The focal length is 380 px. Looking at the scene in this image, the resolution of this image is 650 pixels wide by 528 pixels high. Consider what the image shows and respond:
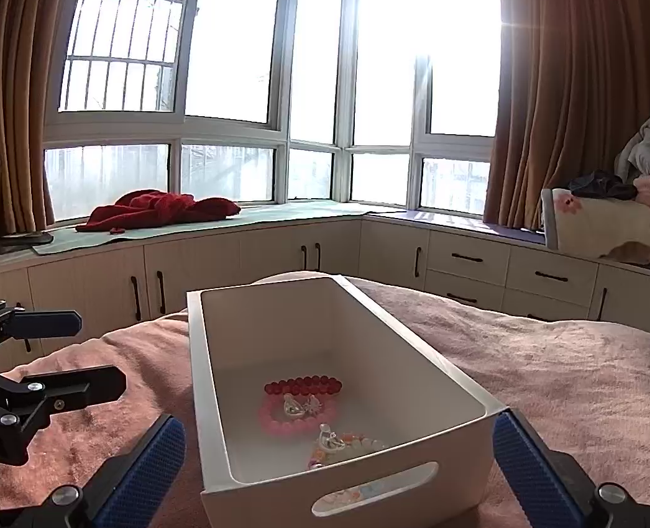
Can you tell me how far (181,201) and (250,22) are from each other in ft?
4.279

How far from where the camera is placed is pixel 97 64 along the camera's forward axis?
1.542m

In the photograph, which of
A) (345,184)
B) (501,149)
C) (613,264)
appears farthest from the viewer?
(345,184)

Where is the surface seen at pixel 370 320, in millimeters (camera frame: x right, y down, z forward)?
(44, 54, 365)

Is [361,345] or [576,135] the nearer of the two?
[361,345]

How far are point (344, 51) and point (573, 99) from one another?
1.583 meters

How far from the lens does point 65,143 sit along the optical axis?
1.253 metres

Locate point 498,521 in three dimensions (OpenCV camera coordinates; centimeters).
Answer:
(12.2, 17.8, 20.3)

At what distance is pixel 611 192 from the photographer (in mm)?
1077

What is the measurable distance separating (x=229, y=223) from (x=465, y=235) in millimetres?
914

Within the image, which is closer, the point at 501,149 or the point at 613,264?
the point at 613,264

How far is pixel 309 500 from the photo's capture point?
0.170 m

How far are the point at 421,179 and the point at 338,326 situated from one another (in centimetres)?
199.4

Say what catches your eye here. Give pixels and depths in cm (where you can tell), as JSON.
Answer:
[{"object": "dark red bead bracelet", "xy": [303, 386]}, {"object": "pale multicoloured bracelet", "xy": [340, 444]}, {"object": "red cloth", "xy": [154, 209], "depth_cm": 124.2}, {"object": "pink bead bracelet", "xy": [278, 419]}, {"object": "white plastic bin", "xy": [278, 518], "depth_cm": 16.7}]

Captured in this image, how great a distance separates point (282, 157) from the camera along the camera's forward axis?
85.89 inches

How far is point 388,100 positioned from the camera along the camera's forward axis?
2.335 metres

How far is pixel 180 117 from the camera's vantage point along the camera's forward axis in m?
1.641

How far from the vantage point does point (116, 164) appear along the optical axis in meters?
1.506
